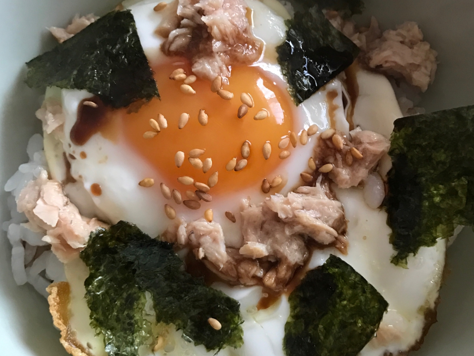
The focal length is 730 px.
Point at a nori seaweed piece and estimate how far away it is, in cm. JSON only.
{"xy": [127, 299], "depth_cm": 16.2}
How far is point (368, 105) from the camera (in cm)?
17.9
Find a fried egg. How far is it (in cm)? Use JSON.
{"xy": [213, 150], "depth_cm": 17.0}
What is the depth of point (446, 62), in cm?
17.6
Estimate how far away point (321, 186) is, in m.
0.172
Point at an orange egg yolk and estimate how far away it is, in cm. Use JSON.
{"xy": [215, 130], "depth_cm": 17.0}
